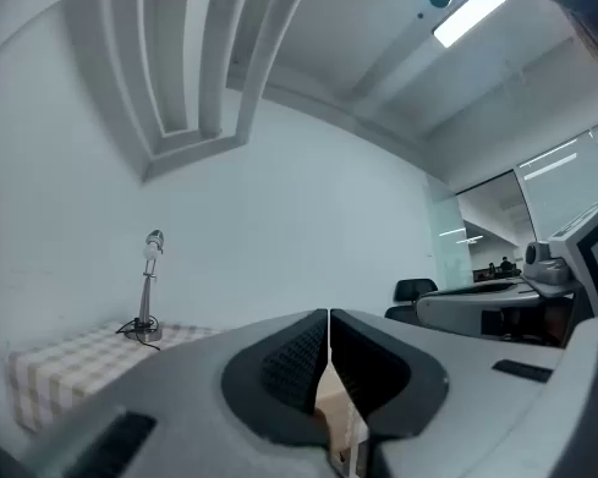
**Question:** depth check: the spot at 303,192 beyond the spot at 402,106? Reply YES or NO.
**Answer:** NO

**Question:** Depth reading at the spot at 275,144 (metres)?
**Answer:** About 1.25 m

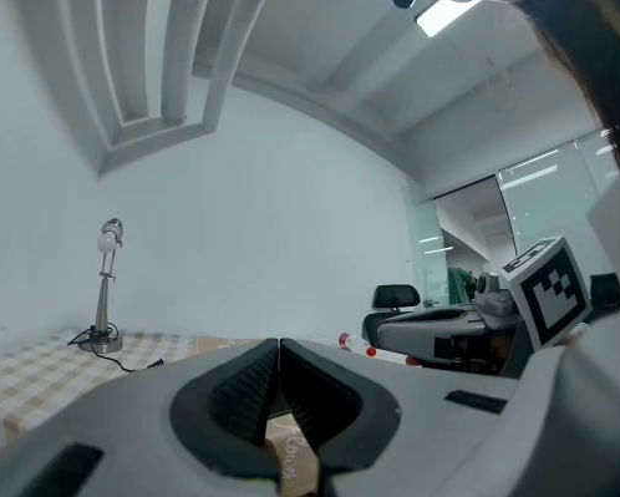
**Question:** depth check: the spot at 347,85 beyond the spot at 250,111? Reply YES or NO.
**Answer:** YES

**Question:** Depth reading at the spot at 392,289 (metres)?
**Answer:** About 1.46 m

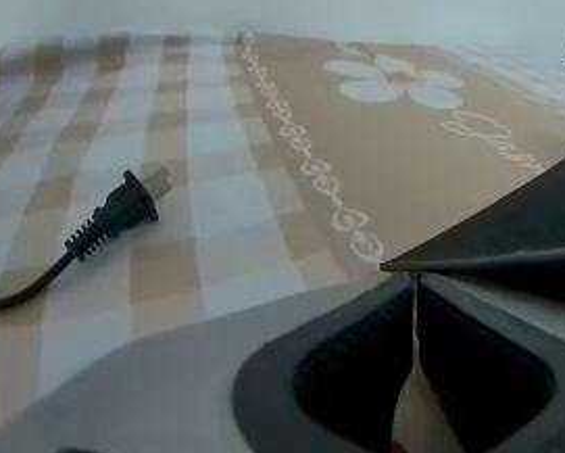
**Question:** depth check: the spot at 317,109 beyond the spot at 207,239? Reply YES or NO.
**Answer:** YES

**Question:** Depth reading at the spot at 486,61 (metres)?
**Answer:** About 0.40 m

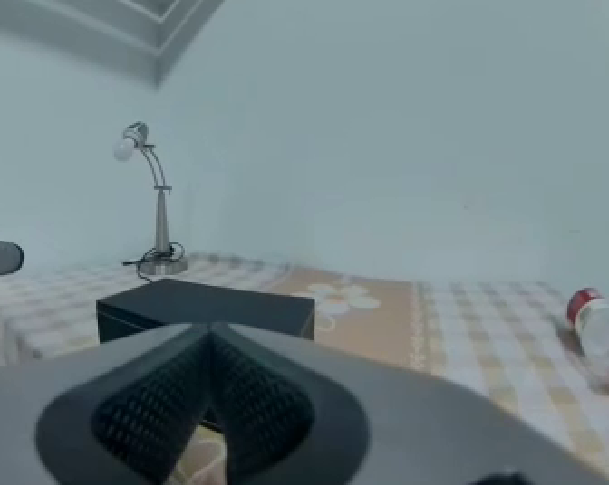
**Question:** depth check: the spot at 162,125 beyond the spot at 265,8? Reply YES or NO.
**Answer:** YES

**Question:** Depth reading at the spot at 71,174 (metres)?
**Answer:** About 0.61 m

